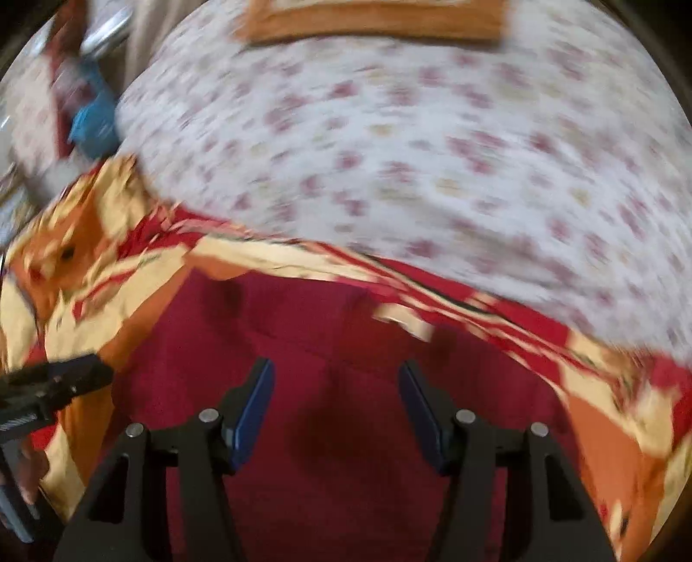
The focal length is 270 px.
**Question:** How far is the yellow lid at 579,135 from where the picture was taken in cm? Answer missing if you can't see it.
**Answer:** missing

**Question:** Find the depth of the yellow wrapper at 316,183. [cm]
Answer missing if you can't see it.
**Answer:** missing

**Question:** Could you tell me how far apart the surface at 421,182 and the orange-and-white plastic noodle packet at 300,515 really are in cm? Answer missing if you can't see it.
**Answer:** missing

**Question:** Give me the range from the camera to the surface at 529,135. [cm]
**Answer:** 20.7 centimetres

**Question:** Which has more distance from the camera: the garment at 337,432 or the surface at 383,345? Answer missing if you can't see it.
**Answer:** the surface at 383,345

